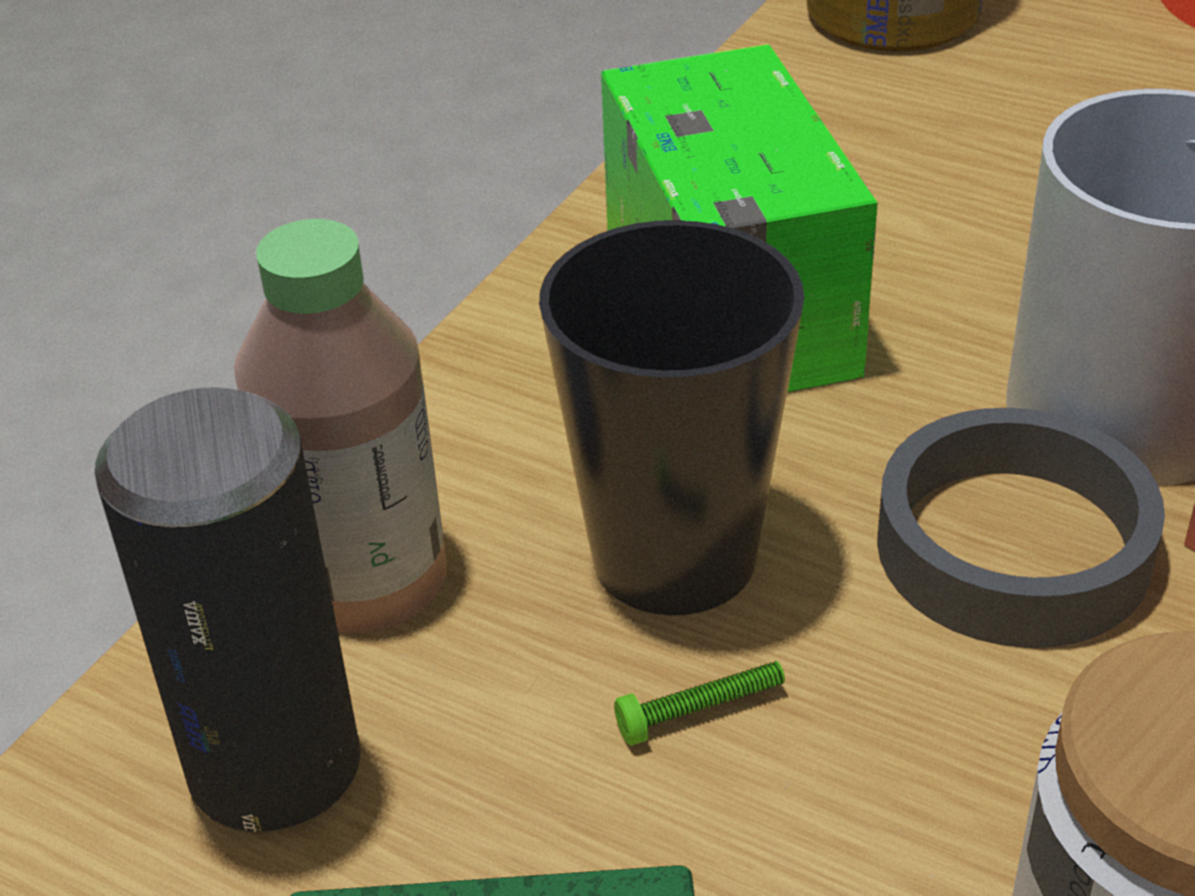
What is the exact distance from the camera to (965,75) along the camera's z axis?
84.9 cm

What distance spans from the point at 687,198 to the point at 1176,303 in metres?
0.171

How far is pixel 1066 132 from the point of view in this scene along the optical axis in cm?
61.3

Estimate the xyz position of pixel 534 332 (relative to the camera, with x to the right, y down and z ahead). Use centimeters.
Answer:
(-2.5, -4.6, 70.9)

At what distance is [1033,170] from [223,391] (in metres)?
0.441

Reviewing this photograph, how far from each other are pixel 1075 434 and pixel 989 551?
0.051 meters

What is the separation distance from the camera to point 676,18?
2429 mm

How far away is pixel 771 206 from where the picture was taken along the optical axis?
2.051 feet

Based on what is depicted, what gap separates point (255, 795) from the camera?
0.511m

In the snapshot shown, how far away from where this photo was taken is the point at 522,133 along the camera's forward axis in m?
2.215

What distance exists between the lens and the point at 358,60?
237.4 cm

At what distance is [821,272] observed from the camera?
64.0 centimetres

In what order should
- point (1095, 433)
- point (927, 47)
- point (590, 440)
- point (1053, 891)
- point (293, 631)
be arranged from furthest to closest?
point (927, 47) → point (1095, 433) → point (590, 440) → point (293, 631) → point (1053, 891)

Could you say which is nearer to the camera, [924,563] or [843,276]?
[924,563]

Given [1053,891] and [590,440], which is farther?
[590,440]

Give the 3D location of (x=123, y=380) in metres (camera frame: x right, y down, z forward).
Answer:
(-0.500, -0.071, 1.869)

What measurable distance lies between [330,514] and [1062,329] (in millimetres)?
255
